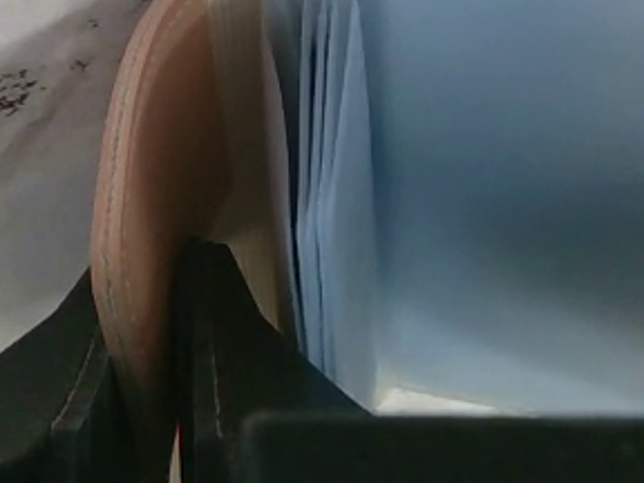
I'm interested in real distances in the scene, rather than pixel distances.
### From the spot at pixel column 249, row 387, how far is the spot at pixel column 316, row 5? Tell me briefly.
About 68 mm.

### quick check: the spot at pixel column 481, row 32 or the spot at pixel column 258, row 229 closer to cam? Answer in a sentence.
The spot at pixel column 481, row 32 is the nearer one.

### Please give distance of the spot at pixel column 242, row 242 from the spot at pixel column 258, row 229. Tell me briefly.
roughly 4 mm

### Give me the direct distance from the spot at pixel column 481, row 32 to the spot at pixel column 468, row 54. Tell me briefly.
About 4 mm.

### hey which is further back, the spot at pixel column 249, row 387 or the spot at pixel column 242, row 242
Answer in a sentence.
The spot at pixel column 242, row 242 is the farther one.

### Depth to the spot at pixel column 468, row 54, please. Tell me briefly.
That's 136 mm.

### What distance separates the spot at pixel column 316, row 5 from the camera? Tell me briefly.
133 mm or so.

